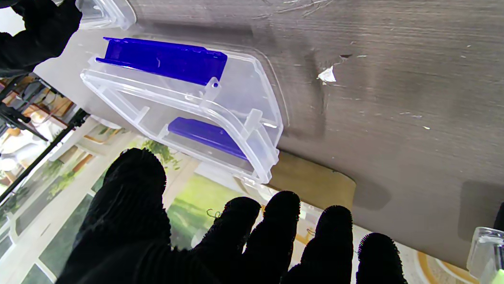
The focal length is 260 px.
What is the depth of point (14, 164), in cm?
223.6
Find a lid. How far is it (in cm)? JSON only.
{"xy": [189, 91], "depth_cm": 19.5}
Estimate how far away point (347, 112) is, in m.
0.215
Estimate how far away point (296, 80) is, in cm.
21.4
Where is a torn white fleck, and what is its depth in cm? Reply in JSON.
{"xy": [327, 75], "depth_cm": 19.1}
